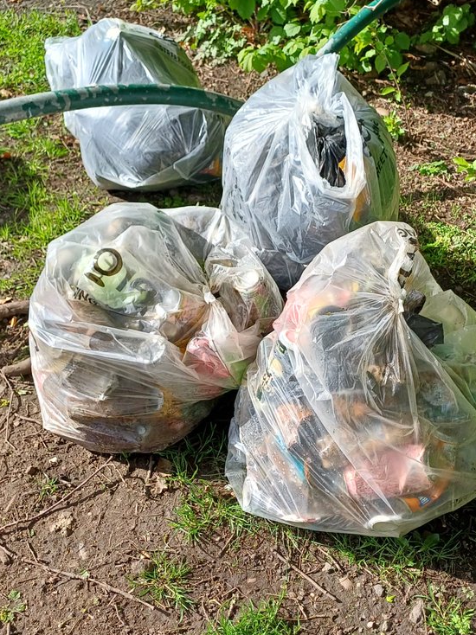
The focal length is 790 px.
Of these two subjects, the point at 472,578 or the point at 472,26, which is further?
the point at 472,26

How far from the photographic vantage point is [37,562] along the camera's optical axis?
230 centimetres

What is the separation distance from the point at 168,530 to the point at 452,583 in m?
0.83

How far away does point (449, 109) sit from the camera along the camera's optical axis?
3976 mm

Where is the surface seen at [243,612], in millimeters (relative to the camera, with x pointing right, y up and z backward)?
(16, -803, -2156)

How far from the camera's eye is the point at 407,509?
211cm

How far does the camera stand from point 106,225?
8.03 ft

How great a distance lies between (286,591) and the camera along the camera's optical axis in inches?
87.0

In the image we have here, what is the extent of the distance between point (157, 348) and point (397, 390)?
27.4 inches

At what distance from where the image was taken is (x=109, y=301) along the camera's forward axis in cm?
229

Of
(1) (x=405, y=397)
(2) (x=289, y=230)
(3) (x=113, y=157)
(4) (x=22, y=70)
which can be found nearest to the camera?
(1) (x=405, y=397)

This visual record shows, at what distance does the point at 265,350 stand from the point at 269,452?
0.94 feet

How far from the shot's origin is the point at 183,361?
2.31m

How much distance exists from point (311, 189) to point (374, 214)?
0.24 m

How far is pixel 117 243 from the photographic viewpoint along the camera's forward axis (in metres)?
2.36

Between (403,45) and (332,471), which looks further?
(403,45)

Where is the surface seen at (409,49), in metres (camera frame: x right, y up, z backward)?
(0.94, 1.46, -4.26)

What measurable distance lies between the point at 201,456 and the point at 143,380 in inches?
14.2

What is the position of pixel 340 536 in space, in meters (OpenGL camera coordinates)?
(0.30, -0.64, -2.30)

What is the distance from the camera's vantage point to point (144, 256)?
2.35 metres

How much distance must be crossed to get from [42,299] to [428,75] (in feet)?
8.87

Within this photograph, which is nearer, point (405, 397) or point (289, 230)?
point (405, 397)

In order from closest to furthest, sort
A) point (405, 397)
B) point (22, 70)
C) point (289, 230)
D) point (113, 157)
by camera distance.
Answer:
1. point (405, 397)
2. point (289, 230)
3. point (113, 157)
4. point (22, 70)
